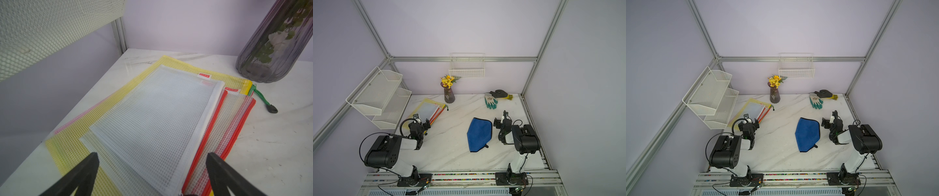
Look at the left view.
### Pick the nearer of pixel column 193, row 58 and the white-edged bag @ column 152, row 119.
the white-edged bag @ column 152, row 119

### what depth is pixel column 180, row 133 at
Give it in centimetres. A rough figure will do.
19 centimetres

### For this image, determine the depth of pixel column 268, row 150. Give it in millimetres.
164 millimetres

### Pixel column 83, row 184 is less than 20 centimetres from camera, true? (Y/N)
Y

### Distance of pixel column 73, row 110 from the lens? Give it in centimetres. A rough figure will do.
25 centimetres

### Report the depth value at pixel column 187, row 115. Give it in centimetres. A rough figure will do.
21 centimetres

